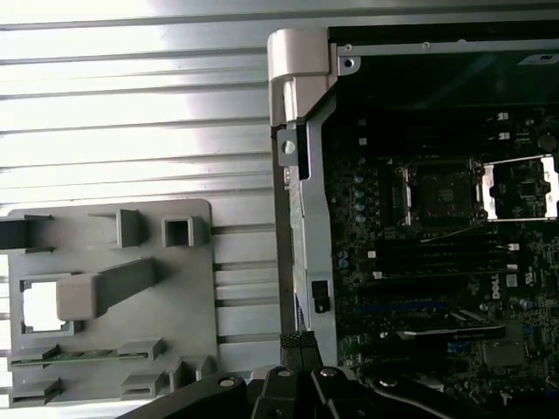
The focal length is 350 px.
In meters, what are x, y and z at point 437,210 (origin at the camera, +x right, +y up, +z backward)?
(0.167, 0.002, -0.363)

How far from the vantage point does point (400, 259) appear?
1.180 ft

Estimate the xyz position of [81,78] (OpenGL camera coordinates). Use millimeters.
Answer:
(-219, 151, -384)

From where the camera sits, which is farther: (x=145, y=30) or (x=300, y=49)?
(x=145, y=30)

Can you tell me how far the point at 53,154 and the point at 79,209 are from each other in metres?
0.071

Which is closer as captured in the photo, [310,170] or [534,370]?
[310,170]

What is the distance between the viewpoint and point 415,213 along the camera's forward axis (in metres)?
0.361

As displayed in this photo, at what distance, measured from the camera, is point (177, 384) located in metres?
0.339

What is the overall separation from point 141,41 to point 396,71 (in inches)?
11.37

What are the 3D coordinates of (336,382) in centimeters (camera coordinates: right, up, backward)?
(1.8, -5.2, -10.6)

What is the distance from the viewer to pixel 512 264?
350mm

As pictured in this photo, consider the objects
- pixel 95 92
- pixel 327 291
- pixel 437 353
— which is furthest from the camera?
pixel 95 92

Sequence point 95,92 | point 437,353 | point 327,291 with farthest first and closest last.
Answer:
point 95,92 → point 437,353 → point 327,291

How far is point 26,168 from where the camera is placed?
38.0cm

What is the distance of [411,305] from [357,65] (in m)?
0.253

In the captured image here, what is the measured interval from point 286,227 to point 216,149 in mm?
117

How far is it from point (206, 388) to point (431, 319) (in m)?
0.276

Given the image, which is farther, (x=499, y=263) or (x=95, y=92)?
(x=95, y=92)

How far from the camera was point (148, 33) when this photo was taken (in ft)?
1.268

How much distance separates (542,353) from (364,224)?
0.235 m

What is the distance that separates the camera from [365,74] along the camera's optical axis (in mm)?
255

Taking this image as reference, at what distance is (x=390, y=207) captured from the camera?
36.4cm

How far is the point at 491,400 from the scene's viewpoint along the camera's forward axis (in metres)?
0.361
